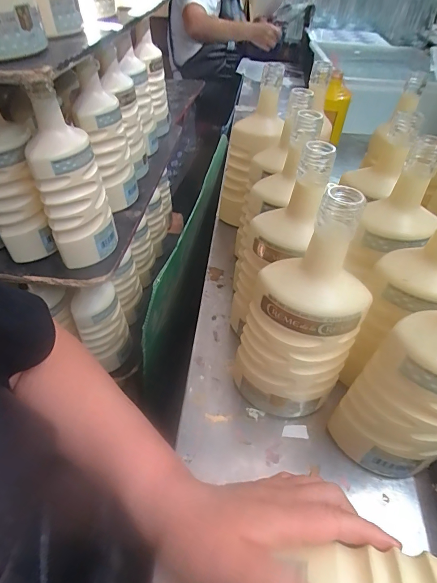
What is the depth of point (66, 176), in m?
0.44
